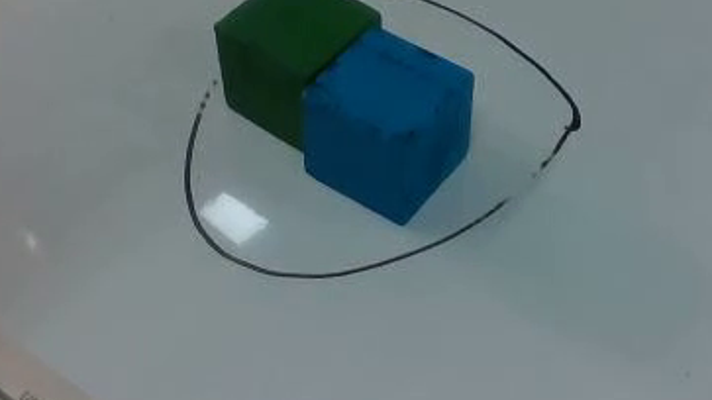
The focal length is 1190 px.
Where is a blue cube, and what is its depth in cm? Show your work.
Location: (389, 106)
Edge pixels: (349, 194), (421, 50)
Apparent span = √((421 - 349)² + (194 - 50)²) = 161 px
True span ≈ 6.5 cm
Distance from the camera = focal length × true span / apparent span = 1190 × 6.5 / 161 = 48.0 cm
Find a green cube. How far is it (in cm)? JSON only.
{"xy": [289, 30], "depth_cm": 48.4}
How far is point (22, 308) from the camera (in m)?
0.45
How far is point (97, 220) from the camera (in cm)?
48.0
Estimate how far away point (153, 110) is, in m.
0.52
